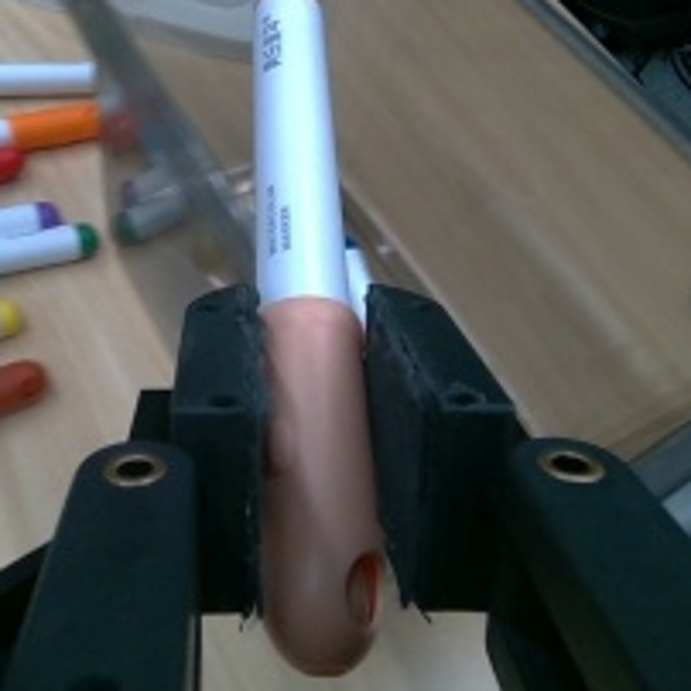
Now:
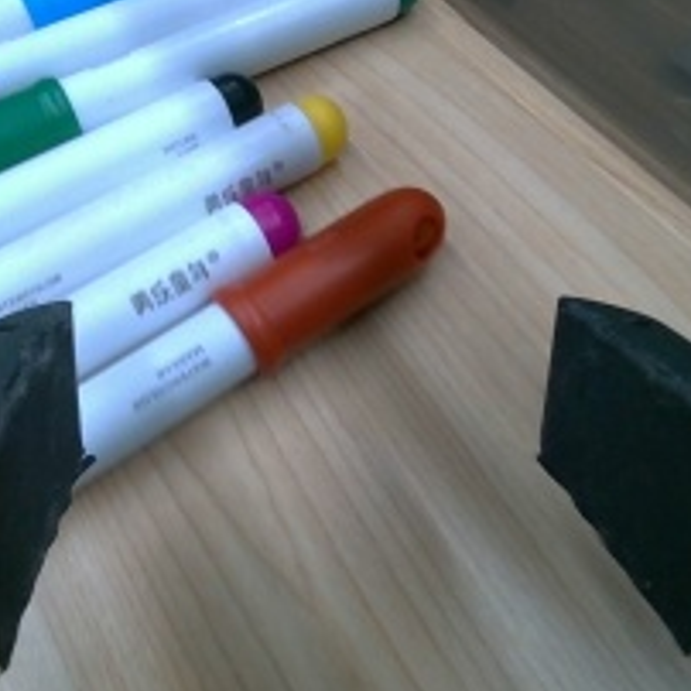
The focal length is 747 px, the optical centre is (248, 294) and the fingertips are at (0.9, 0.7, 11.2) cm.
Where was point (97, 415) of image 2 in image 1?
out of view
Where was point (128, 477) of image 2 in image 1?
out of view
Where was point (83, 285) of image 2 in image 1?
out of view
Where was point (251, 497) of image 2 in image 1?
out of view
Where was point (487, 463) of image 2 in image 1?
[29, 507]
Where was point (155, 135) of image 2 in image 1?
out of view
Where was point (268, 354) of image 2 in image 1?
out of view
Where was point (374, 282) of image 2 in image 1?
out of view
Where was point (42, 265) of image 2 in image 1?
out of view
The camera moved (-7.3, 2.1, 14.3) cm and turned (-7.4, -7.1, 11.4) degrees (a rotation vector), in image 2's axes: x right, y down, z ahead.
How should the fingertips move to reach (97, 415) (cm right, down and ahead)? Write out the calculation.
Match in image 1: out of view, so can't triangulate
Estimated depth: about 12.2 cm
Right of the camera = (x - centre x) * depth / focal length = (97 - 248) * 12.2 / 747 = -2.5 cm
Down from the camera = (y - centre y) * depth / focal length = (415 - 294) * 12.2 / 747 = 2.0 cm
From the fingertips = (right, down, depth) - fingertips = (-2.5, 2.0, 12.2) - (0.9, 0.7, 11.2) = (-3.4, 1.3, 1.0) cm
Would the fingertips close on that exact spot? maybe
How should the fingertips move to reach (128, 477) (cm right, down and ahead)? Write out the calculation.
Match in image 1: out of view, so can't triangulate
Estimated depth: about 13.1 cm
Right of the camera = (x - centre x) * depth / focal length = (128 - 248) * 13.1 / 747 = -2.1 cm
Down from the camera = (y - centre y) * depth / focal length = (477 - 294) * 13.1 / 747 = 3.2 cm
From the fingertips = (right, down, depth) - fingertips = (-2.1, 3.2, 13.1) - (0.9, 0.7, 11.2) = (-3.0, 2.5, 1.9) cm
Would the fingertips close on that exact spot? no
